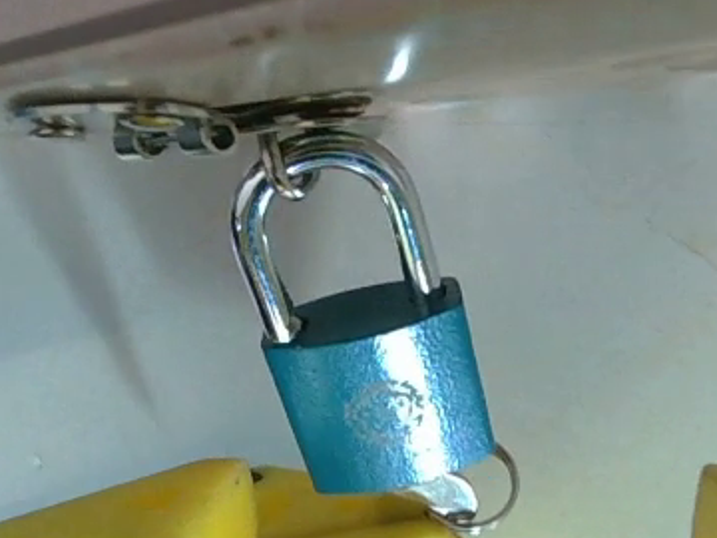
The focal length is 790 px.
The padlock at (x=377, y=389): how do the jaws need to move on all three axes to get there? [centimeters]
Left: 1.2 cm, up: 1.1 cm, forward: 0.7 cm.
